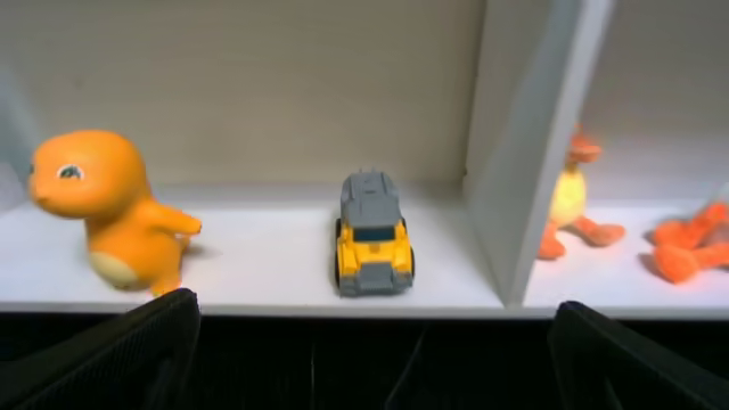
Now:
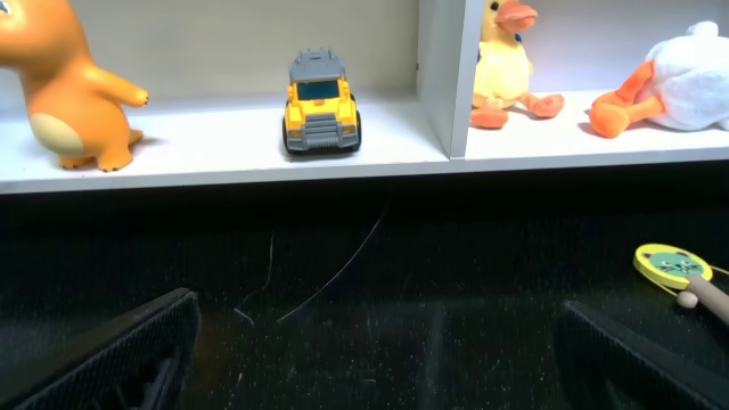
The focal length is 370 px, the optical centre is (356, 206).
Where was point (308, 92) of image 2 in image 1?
[363, 234]
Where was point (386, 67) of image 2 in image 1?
[431, 165]
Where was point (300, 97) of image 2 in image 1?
[355, 239]
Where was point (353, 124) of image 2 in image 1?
[408, 268]
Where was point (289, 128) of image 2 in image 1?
[344, 272]
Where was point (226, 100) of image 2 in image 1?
[269, 193]
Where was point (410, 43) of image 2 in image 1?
[458, 145]
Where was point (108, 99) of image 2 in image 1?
[164, 232]
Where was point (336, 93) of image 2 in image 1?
[392, 237]
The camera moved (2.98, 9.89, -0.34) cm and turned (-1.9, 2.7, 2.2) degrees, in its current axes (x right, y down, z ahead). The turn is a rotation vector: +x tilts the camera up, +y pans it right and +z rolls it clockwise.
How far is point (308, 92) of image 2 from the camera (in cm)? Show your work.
Match in image 1: (363, 234)
Lens distortion: small
Corrected for the turn = (363, 234) rotated by (1.9, -2.7, -2.2) degrees = (346, 222)
Parallax in y = 222 - 92 = 130 px
Pixels from centre = 222 - 206 = 16 px
Depth = (focal length × move down - pixels from centre × move ahead) / parallax = (370 × 9.89 - 16 × (-0.34)) / 130 = (3659.3 - (-5.44)) / 130 = 3664.74 / 130 = 28.2 cm
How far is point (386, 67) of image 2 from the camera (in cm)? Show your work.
Match in image 1: (431, 165)
Lens distortion: small
Corrected for the turn = (431, 165) rotated by (1.9, -2.7, -2.2) degrees = (411, 150)
Parallax in y = 150 - 67 = 83 px
Pixels from centre = 150 - 206 = -56 px
Depth = (focal length × move down - pixels from centre × move ahead) / parallax = (370 × 9.89 - (-56) × (-0.34)) / 83 = (3659.3 - 19.04) / 83 = 3640.26 / 83 = 43.9 cm
